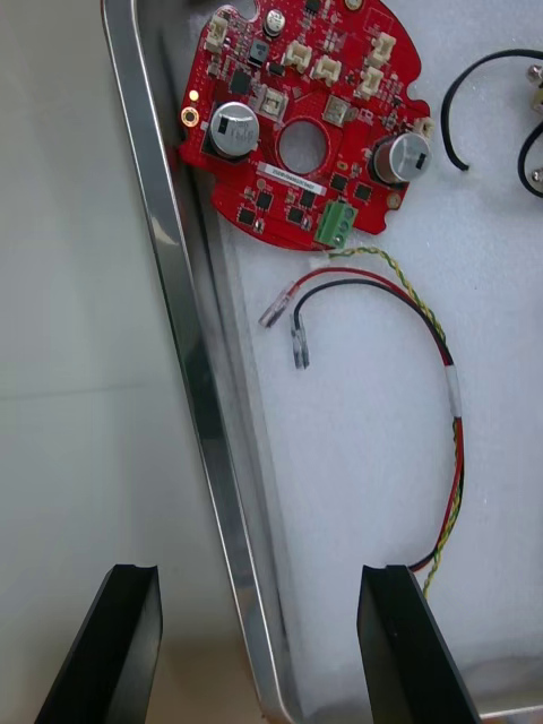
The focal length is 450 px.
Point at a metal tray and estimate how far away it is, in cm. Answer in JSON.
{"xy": [152, 53], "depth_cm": 15.0}
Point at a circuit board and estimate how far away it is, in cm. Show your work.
Position in the image: (355, 74)
Opposite edges: (182, 125), (432, 125)
Size in pixels = 432 - 182 = 250 px
Real size ≈ 9.3 cm
Depth = focal length × real size / size in pixels = 450 × 9.3 / 250 = 16.7 cm
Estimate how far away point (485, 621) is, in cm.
22.2
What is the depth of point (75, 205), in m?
0.182
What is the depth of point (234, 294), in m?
0.185
